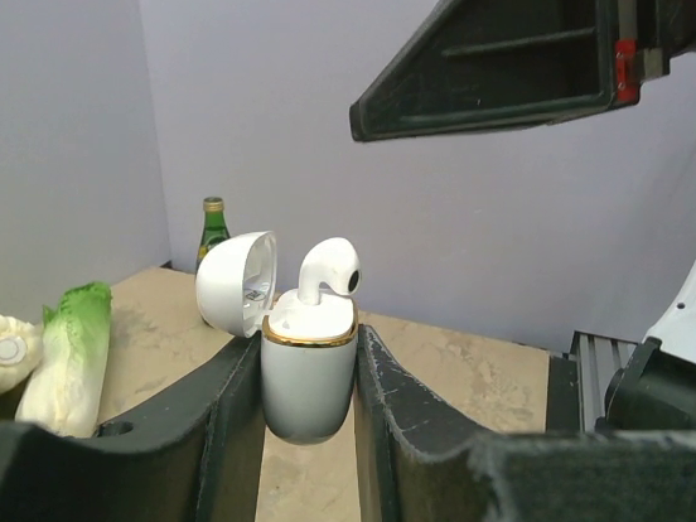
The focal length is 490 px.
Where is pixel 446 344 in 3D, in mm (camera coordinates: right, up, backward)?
(138, -117, -691)

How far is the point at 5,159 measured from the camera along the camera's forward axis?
2.058 feet

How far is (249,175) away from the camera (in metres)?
0.828

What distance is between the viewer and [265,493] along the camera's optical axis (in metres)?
0.447

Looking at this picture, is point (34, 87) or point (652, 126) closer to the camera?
point (652, 126)

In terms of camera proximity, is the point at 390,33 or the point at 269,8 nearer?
the point at 390,33

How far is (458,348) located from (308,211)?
0.323 m

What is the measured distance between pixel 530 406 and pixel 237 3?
2.256 feet

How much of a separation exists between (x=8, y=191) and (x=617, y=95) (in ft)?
2.364

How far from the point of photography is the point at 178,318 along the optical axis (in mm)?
734

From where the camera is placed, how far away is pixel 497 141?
0.657m

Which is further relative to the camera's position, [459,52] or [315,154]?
[315,154]

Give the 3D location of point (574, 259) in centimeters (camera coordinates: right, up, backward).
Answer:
(30.9, 0.3, -67.5)

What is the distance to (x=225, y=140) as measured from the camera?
82.2 centimetres

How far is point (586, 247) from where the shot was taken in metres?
0.663

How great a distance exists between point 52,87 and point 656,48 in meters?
0.746

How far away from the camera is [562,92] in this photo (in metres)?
0.170

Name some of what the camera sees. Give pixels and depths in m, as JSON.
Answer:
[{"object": "case", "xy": [308, 394], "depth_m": 0.108}, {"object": "lid", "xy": [238, 283], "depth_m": 0.110}]
